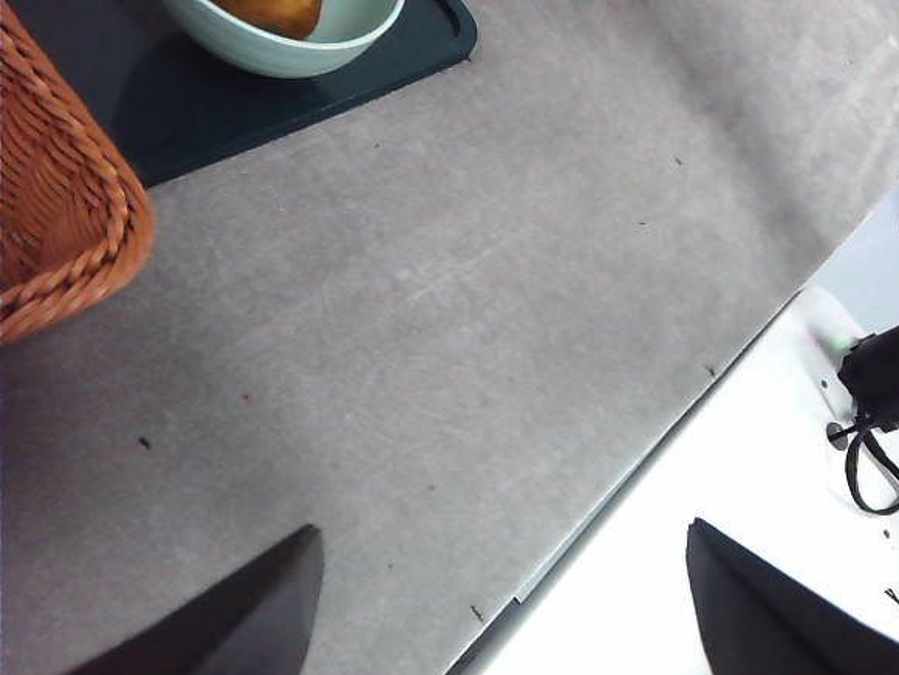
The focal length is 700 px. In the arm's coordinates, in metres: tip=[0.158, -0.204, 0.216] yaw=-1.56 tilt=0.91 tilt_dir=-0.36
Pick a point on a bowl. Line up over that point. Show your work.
Bowl: at (311, 53)
Where the gripper would land: (305, 652)
Gap right in the picture ≈ -0.040 m
Gap up in the picture ≈ 0.232 m
Picture right, in the arm's axes = (cos(yaw), sin(yaw)) = (cos(-1.56), sin(-1.56)) = (0.011, -1.000)
Picture up, in the arm's axes = (-sin(yaw), cos(yaw)) = (1.000, 0.011)
Move = gap right * picture right + gap up * picture up = -0.040 * (0.011, -1.000) + 0.232 * (1.000, 0.011) = (0.232, 0.043) m
Target = tip + move = (0.158, -0.204) + (0.232, 0.043) = (0.390, -0.161) m
Length of the move = sqrt(0.232^2 + 0.043^2) = 0.236 m
Lined up before moving (within 0.02 m)? 0.236 >= 0.02, so no
